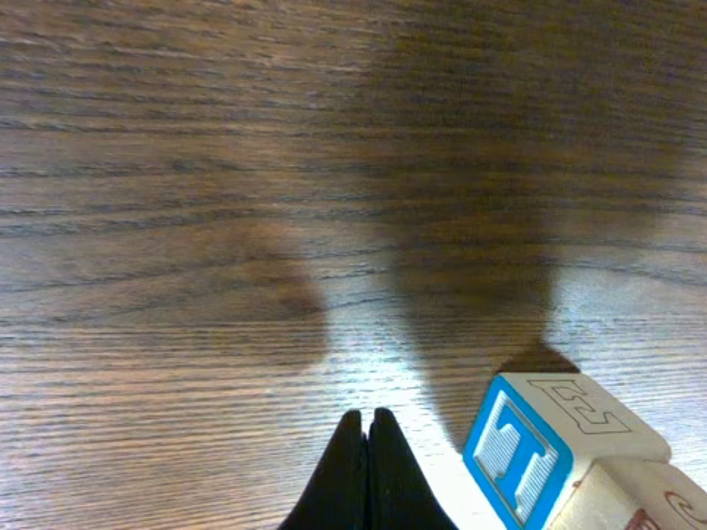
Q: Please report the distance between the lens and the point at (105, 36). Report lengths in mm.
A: Its depth is about 72 millimeters.
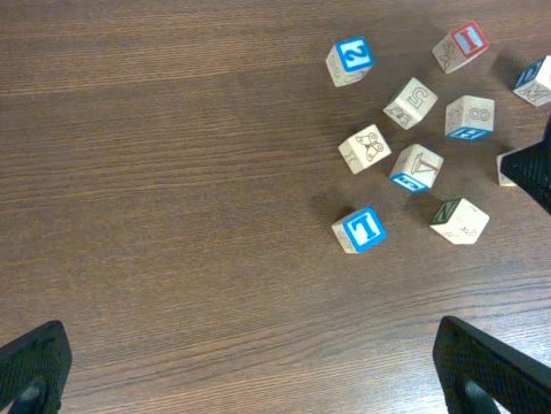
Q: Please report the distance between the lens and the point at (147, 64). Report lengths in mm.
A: Its depth is about 345 millimeters.
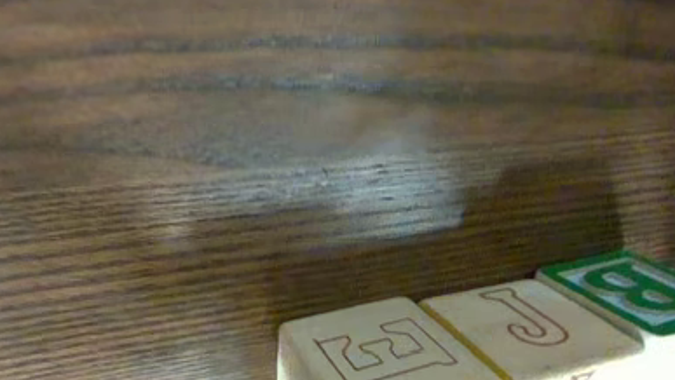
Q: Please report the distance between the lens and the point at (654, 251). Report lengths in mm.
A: Its depth is about 152 millimeters.
